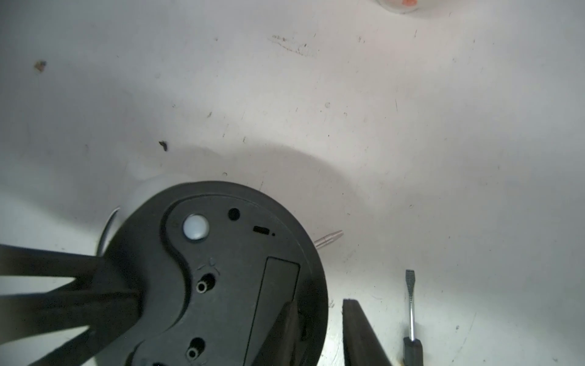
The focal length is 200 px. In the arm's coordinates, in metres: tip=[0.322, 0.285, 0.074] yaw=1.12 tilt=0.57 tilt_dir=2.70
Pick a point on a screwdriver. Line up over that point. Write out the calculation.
Screwdriver: pixel (413, 346)
Going straight down, the gripper lands at: (316, 303)
Error right in the image ≈ 0.067 m
Error up in the image ≈ -0.043 m
Image right, in the arm's axes = (cos(yaw), sin(yaw)) = (cos(1.12), sin(1.12)) = (0.436, 0.900)
Image up, in the arm's axes = (-sin(yaw), cos(yaw)) = (-0.900, 0.436)
Move = error right × image right + error up × image up = 0.067 × (0.436, 0.900) + (-0.043) × (-0.900, 0.436) = (0.068, 0.042) m
New position = tip + move = (0.322, 0.285) + (0.068, 0.042) = (0.390, 0.327) m
Length of the move = √(0.068² + 0.042²) = 0.080 m
Lined up to begin with (within 0.02 m)? 0.080 ≥ 0.02, so no
